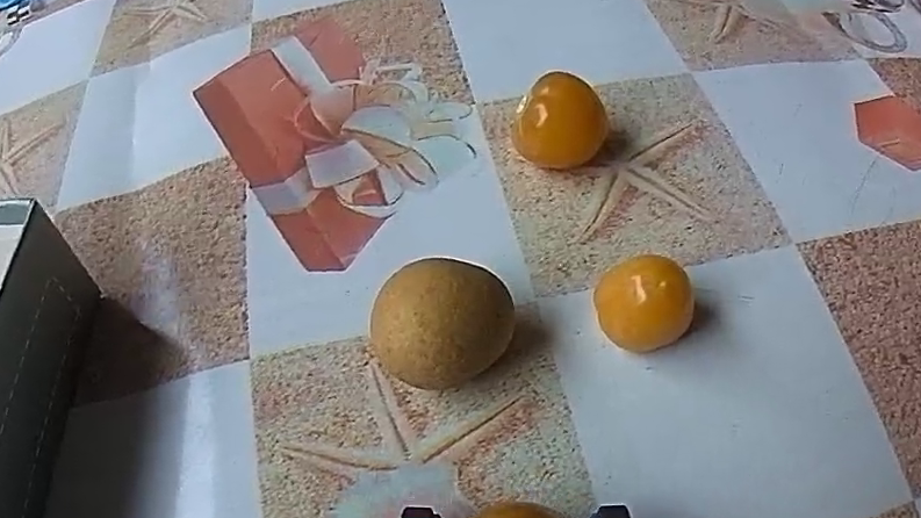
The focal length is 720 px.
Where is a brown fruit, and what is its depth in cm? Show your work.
Position in the image: (441, 321)
Edge pixels: (373, 305), (510, 344)
Span in the image = sqrt((510 - 373)^2 + (344 - 305)^2) = 142 px
Real span: about 2.7 cm
Depth = focal length * real span / span in the image = 720 * 2.7 / 142 = 13.7 cm
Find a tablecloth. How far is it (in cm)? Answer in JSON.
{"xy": [915, 295], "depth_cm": 15.4}
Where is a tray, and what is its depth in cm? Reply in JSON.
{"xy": [9, 365], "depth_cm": 11.9}
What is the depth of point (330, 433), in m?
0.140
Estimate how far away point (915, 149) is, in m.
0.179
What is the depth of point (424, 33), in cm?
20.6
